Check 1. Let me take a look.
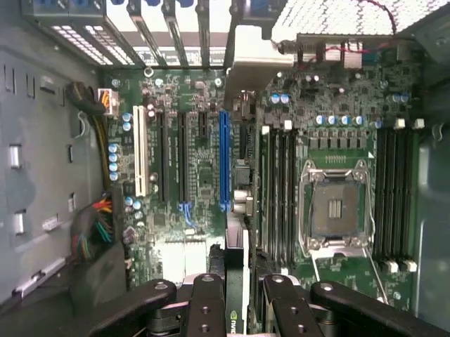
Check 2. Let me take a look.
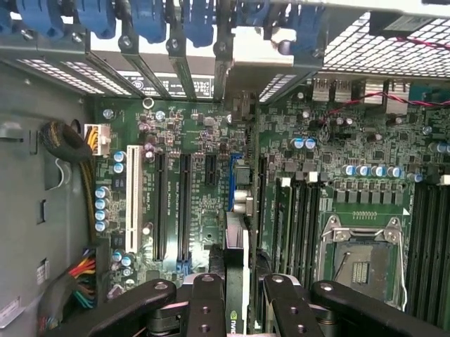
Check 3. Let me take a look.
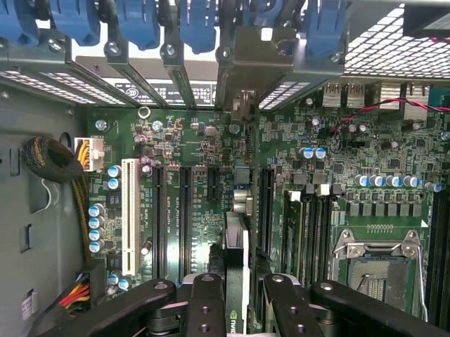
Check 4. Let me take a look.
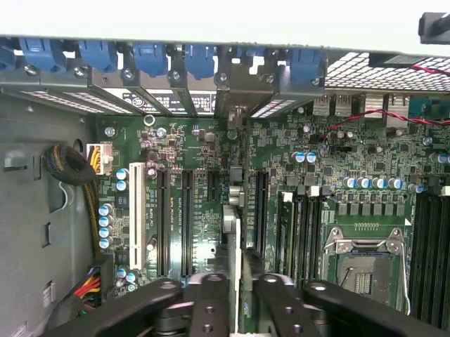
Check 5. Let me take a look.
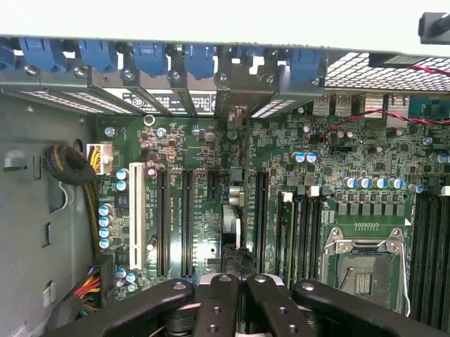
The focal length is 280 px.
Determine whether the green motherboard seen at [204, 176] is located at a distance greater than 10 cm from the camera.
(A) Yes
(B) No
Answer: A
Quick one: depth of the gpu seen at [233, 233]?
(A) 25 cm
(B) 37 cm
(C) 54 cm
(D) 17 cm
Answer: D
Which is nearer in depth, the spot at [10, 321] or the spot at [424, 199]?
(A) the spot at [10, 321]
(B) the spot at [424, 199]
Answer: A
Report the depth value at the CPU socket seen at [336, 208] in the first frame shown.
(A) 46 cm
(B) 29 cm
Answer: B
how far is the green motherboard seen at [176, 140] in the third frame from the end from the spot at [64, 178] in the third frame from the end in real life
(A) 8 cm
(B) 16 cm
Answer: A
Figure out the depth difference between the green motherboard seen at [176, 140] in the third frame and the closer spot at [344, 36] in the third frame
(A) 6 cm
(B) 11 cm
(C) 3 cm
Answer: B
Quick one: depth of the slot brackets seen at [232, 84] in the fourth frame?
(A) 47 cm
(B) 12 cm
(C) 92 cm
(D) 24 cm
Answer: B
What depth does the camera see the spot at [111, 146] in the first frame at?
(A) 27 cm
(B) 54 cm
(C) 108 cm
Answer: A
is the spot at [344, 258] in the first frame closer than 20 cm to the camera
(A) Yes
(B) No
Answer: B
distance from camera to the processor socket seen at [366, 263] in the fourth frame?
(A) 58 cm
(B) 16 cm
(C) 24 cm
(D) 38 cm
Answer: C
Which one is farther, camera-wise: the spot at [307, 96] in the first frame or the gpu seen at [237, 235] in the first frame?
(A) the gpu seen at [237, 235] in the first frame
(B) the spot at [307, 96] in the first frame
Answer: B
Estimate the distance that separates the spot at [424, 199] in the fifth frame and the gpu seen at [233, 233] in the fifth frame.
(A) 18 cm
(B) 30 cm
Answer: A
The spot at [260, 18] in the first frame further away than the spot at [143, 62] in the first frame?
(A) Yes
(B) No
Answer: B
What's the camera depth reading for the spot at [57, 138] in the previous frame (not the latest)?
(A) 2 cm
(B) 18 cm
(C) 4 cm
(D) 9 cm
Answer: B
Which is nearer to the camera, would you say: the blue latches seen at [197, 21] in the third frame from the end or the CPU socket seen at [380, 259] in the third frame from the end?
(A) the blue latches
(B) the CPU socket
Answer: A
